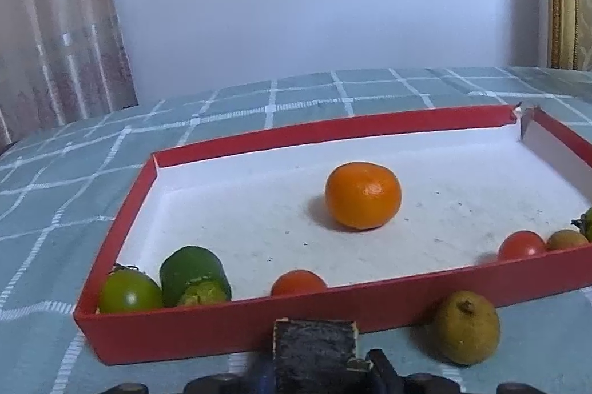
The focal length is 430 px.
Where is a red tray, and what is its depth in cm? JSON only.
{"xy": [392, 302], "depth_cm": 17.0}
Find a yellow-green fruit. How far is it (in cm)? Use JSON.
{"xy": [465, 328], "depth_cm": 15.6}
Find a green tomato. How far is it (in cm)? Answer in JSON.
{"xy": [128, 289], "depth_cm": 17.7}
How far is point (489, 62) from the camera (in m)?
0.974
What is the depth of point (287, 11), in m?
0.992
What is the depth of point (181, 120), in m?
0.477
